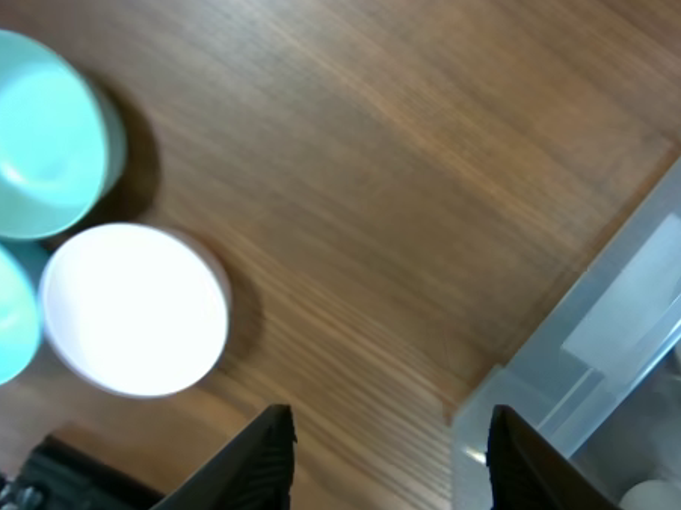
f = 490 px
The arm's lateral step to align the jaws with the white bowl at (133, 281) is 17 cm left.
The lateral correction needed for the light blue bowl at (17, 132) is to the left.
The approach-axis offset between the TCP and the light blue bowl at (17, 132) is 26 cm.
